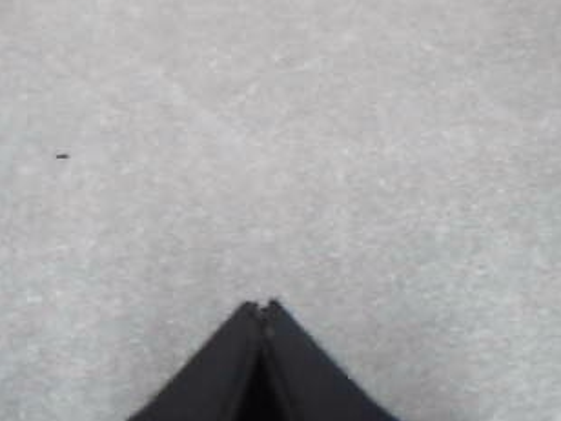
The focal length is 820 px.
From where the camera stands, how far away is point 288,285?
215mm

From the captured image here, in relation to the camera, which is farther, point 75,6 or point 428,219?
point 75,6

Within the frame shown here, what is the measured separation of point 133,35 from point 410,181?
0.116 meters

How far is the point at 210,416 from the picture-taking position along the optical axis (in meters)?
0.094

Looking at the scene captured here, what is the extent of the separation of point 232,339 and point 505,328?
0.354ft

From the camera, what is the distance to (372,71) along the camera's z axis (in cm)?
26.8

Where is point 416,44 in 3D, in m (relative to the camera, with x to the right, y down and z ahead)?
(0.045, -0.056, 0.275)

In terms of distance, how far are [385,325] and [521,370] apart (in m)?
0.033

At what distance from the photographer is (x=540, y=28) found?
0.276m

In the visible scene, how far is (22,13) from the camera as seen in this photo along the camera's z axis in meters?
0.300

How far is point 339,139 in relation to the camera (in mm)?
249

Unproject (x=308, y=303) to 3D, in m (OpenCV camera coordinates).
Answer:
(0.007, 0.023, 0.211)

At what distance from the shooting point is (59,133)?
0.258 metres

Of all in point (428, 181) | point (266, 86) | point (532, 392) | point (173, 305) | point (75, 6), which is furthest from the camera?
point (75, 6)

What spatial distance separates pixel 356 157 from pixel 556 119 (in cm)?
6.1

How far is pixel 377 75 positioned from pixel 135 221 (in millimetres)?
93

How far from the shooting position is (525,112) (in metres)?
0.251

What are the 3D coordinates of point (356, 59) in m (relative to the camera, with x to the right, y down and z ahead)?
(0.025, -0.050, 0.272)

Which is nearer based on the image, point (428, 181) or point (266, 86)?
point (428, 181)

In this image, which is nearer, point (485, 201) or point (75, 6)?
point (485, 201)

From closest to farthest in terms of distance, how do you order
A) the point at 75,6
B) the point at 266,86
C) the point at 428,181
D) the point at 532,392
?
the point at 532,392, the point at 428,181, the point at 266,86, the point at 75,6

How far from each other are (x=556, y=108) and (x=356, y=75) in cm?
6.2

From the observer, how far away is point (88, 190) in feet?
0.793
